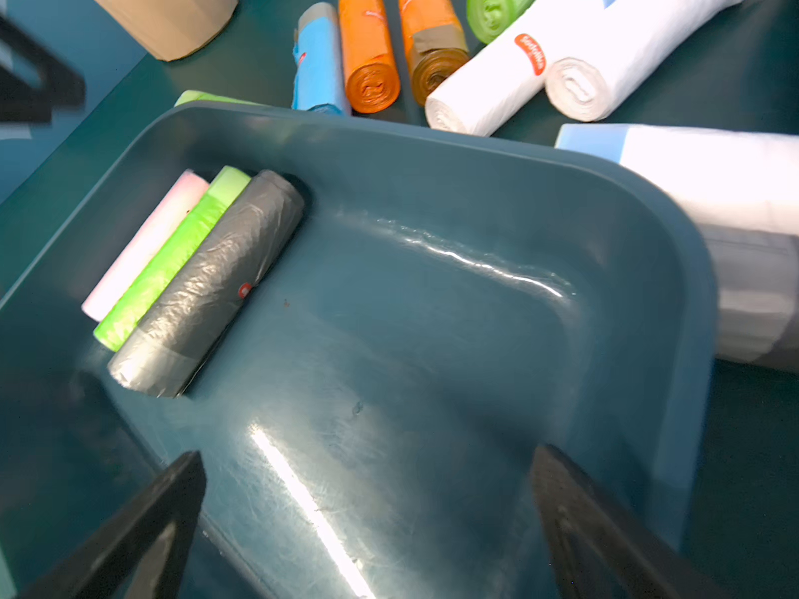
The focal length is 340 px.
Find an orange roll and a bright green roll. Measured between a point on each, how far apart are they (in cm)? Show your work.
Orange roll: at (433, 36), depth ≈ 24.5 cm
Bright green roll: at (230, 181), depth ≈ 26.1 cm
Offset in the image plane ≈ 18.1 cm
Depth offset = 26.1 − 24.5 = 1.6 cm
Total distance = √(offset in the image plane² + depth offset²) = √(18.1² + 1.6²) = 18.2 cm
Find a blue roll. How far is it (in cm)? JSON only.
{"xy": [320, 84], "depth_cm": 28.2}
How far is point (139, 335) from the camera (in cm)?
21.1
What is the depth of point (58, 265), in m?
0.25
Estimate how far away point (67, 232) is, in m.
0.25
